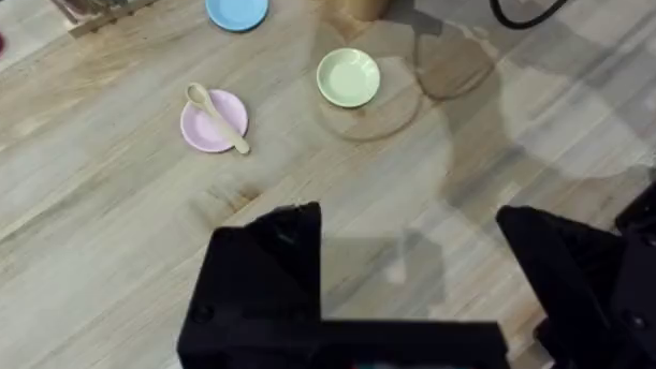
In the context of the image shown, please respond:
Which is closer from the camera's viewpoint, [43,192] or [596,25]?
[43,192]

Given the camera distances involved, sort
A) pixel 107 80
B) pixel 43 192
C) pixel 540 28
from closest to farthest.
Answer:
1. pixel 43 192
2. pixel 107 80
3. pixel 540 28

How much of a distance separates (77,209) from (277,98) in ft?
0.874

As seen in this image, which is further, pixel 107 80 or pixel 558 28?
pixel 558 28

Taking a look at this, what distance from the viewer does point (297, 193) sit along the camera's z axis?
0.464 meters

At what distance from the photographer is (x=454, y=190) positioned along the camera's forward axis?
1.566 feet

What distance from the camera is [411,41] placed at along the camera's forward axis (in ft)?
1.698

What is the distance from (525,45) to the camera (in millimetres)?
526

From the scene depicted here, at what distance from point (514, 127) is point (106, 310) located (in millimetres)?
529

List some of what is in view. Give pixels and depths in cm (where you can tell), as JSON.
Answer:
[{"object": "yellow plate", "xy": [348, 77], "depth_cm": 49.7}, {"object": "spoon", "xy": [220, 117], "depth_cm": 47.0}, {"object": "blue plate", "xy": [237, 8], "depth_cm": 50.8}, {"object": "tan container", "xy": [360, 1]}, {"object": "pink plate", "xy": [202, 132], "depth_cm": 46.9}]

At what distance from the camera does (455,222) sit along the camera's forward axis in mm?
469

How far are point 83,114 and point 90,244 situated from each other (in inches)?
6.23

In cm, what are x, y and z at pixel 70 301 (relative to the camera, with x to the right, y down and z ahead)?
(-28.2, 12.9, 42.3)

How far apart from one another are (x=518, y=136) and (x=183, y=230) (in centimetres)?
42.5

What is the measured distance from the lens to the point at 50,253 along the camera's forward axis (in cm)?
43.3

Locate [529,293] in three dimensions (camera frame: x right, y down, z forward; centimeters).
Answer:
(23.4, 12.6, 45.6)

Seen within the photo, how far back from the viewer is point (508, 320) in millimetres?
449

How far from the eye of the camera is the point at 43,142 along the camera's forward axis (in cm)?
45.9
